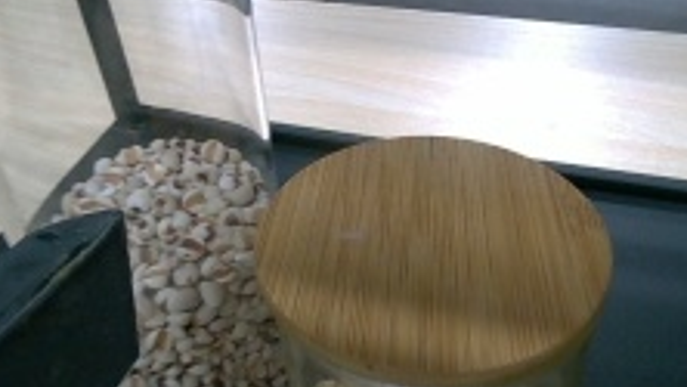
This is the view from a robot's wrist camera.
How far off is the bamboo lid @ column 431, row 264 from whoever took this picture, in m? -> 0.142 meters
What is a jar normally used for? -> Storing food or other small items.
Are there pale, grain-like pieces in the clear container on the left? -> Yes, the clear container on the left holds many pale, grain-like pieces.
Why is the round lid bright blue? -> It isn't blue; it's wood-brown.
